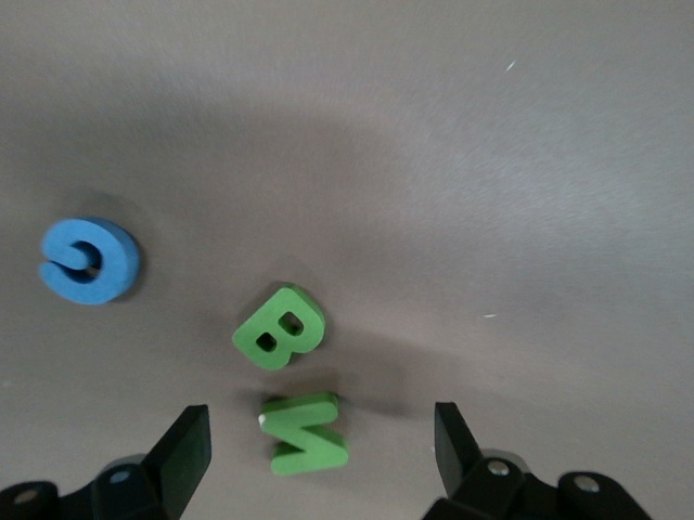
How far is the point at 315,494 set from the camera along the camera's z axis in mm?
175

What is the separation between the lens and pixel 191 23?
0.446ft

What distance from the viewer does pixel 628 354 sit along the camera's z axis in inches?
6.28

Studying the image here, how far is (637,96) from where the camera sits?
0.458 ft

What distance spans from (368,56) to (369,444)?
0.15 metres

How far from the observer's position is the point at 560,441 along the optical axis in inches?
6.62

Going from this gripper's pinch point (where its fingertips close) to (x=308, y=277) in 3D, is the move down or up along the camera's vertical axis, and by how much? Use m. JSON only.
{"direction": "up", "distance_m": 0.054}

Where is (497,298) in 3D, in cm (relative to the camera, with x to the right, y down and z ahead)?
(5.5, 1.4, 15.5)

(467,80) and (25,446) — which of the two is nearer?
(467,80)

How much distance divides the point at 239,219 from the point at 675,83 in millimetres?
155

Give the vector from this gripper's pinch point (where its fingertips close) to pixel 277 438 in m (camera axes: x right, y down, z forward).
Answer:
(-0.019, 0.012, 0.006)

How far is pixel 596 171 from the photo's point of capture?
145 mm

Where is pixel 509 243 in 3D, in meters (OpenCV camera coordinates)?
(0.057, -0.007, 0.151)

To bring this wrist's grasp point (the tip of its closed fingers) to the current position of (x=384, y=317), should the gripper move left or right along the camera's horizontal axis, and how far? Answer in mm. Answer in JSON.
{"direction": "right", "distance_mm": 24}

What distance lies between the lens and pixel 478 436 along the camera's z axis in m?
0.17

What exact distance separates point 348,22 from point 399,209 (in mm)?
64

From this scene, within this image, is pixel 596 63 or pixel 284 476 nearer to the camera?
pixel 596 63

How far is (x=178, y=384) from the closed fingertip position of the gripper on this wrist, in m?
0.06

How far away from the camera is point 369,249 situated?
152mm

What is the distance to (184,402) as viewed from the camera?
0.547 feet

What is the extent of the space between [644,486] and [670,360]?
5.7 cm

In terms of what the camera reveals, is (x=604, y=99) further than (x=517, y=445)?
No

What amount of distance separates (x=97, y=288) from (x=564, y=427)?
185 millimetres

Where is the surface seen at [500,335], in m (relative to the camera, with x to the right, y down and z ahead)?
(0.057, 0.028, 0.158)

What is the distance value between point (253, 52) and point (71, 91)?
0.06 m
